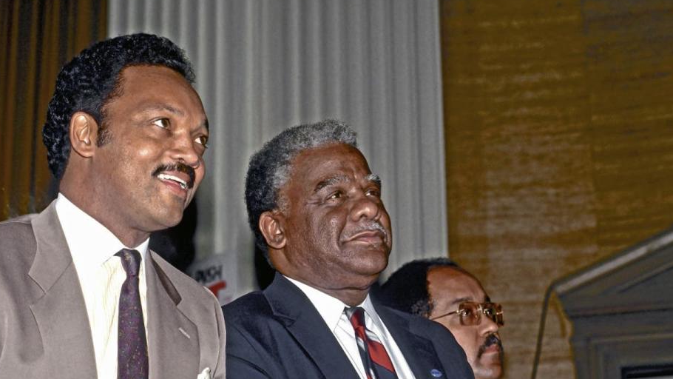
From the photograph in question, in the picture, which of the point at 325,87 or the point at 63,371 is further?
the point at 325,87

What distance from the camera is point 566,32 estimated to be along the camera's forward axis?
5.50 meters

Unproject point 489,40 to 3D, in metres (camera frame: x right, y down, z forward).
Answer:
(0.79, -0.77, 5.58)

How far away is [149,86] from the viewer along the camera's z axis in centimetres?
244

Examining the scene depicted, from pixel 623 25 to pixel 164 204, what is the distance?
146 inches

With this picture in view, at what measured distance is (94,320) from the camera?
2.18m

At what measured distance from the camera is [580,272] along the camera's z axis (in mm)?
4801

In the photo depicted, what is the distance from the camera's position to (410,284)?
406 cm

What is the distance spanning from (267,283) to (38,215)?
2931mm

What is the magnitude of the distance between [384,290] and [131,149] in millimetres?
2089

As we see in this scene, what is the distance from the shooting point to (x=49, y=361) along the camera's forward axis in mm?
2021

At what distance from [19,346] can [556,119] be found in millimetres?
3856

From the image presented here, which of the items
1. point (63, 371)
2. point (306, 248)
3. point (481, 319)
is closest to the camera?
point (63, 371)

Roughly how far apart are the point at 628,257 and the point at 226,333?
2.45 m

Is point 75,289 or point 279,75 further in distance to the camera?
point 279,75

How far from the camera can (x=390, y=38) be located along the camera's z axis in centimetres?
551

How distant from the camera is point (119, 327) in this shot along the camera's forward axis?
2181mm

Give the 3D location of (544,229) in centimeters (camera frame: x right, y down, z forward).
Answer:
(102, 20, 533)

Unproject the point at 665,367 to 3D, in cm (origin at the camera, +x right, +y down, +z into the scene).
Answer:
(136, 74, 449)

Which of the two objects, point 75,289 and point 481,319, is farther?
point 481,319

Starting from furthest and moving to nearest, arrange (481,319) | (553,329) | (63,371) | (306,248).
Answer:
(553,329) > (481,319) > (306,248) > (63,371)

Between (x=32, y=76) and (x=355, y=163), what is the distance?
9.78 feet

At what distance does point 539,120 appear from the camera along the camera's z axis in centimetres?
543
